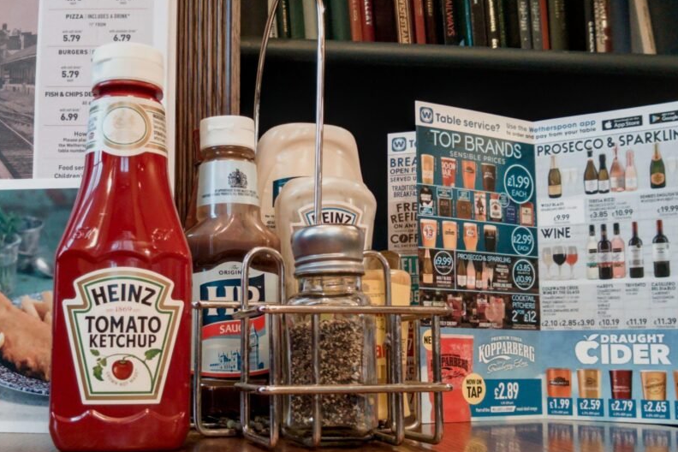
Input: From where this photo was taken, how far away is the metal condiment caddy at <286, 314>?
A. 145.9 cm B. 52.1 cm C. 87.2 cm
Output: B. 52.1 cm
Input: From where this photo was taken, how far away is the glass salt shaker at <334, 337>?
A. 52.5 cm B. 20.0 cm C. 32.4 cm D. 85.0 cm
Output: A. 52.5 cm
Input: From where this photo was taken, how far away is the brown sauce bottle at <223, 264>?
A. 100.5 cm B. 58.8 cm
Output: B. 58.8 cm
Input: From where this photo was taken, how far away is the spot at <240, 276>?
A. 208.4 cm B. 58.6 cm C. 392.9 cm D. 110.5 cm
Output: B. 58.6 cm
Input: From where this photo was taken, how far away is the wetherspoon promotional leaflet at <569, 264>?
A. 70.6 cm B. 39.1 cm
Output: A. 70.6 cm
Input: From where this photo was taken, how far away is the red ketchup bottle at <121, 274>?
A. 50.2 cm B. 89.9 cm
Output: A. 50.2 cm
